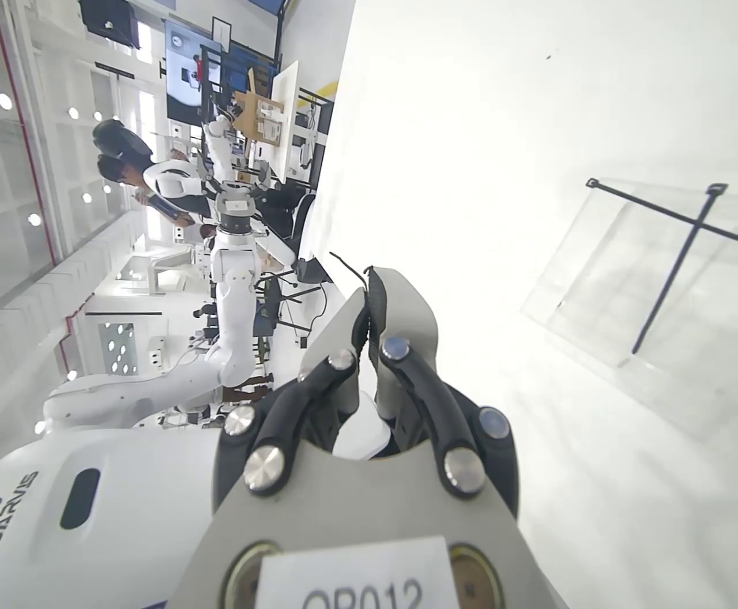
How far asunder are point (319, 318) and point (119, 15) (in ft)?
17.703

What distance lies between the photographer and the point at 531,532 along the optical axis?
0.213 meters

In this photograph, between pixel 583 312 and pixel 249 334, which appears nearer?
pixel 583 312

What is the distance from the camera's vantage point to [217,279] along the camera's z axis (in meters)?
0.568

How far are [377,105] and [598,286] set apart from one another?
451 millimetres

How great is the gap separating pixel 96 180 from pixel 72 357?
3.206 metres

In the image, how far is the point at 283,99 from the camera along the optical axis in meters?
1.533

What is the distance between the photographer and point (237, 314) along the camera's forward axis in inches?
24.60

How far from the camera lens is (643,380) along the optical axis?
0.161m

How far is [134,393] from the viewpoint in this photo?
52.3 centimetres

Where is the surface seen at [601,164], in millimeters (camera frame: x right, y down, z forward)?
(161, -91, 184)

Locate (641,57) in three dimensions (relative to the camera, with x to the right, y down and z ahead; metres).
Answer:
(0.173, -0.153, 0.166)

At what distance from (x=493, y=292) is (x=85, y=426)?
701mm

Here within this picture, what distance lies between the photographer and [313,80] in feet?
9.368

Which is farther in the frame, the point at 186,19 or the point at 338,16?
the point at 186,19

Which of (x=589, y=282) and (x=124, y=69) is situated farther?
(x=124, y=69)

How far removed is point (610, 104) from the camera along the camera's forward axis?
7.07 inches
